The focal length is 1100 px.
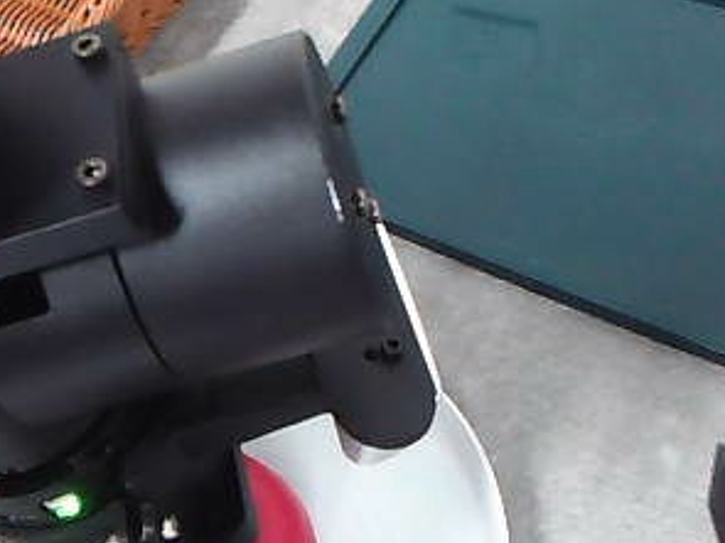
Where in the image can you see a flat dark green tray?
(701,156)

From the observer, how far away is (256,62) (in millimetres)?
198

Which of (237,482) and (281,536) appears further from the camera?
(281,536)

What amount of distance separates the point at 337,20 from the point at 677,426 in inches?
9.59

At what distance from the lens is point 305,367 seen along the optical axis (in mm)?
240

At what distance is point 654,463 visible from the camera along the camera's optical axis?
383 mm

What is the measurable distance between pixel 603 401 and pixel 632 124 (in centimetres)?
11.8

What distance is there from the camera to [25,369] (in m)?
0.199

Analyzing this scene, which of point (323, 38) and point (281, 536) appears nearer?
point (281, 536)

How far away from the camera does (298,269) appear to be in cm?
19.1

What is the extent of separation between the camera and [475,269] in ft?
1.421

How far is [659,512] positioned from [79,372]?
0.236 metres

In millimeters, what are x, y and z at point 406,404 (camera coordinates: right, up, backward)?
(10, -29, -245)

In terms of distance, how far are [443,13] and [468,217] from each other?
0.112 meters

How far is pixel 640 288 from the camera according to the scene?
1.346 ft

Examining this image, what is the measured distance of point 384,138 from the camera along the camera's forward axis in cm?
46.9

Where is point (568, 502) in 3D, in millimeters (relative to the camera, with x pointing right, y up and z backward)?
(69, -77, -381)

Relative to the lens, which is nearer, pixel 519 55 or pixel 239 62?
pixel 239 62
